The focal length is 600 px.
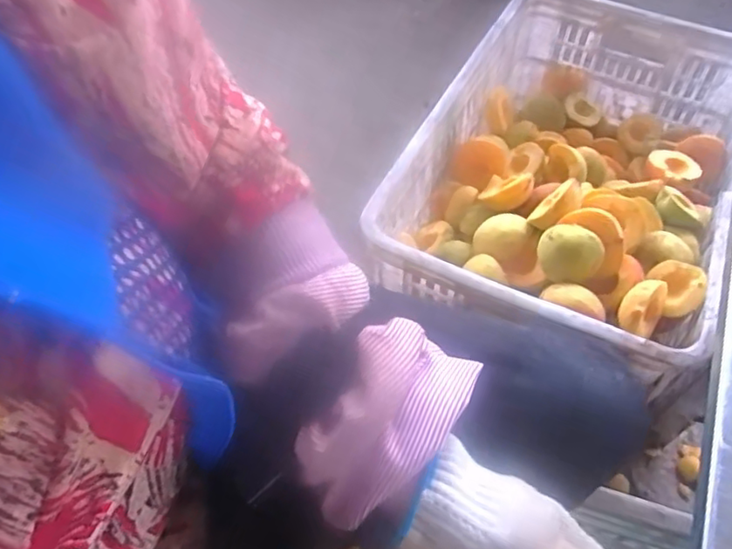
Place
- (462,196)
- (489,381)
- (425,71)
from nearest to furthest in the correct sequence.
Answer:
(489,381) → (462,196) → (425,71)

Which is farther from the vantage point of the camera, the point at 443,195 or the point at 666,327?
the point at 443,195

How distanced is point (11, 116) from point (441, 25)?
128.4 cm

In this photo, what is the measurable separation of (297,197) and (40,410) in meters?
0.159

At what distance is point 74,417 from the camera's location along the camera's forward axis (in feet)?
0.611

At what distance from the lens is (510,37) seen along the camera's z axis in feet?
2.666

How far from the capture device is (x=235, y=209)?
285mm

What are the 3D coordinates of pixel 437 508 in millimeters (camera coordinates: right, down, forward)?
(34, 106, 269)

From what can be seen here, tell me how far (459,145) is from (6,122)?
0.669 m

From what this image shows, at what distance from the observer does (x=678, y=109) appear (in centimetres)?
86.6

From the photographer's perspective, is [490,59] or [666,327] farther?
[490,59]

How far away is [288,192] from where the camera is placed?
30.4 cm

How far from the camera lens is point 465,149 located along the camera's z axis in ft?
2.578

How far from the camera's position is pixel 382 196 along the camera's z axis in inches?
24.65

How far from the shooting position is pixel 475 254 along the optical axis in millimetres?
647

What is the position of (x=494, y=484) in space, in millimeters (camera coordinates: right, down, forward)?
(64, 102, 288)

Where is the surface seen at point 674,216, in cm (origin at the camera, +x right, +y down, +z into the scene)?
(34.5, -6.5, 64.4)

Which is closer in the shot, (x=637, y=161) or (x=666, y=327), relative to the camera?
(x=666, y=327)

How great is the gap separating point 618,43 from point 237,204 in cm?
76.4

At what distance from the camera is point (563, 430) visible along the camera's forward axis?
333 mm

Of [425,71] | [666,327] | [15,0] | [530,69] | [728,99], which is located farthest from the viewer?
[425,71]

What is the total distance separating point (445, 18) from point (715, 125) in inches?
26.96

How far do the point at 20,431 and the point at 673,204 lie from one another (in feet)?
2.137
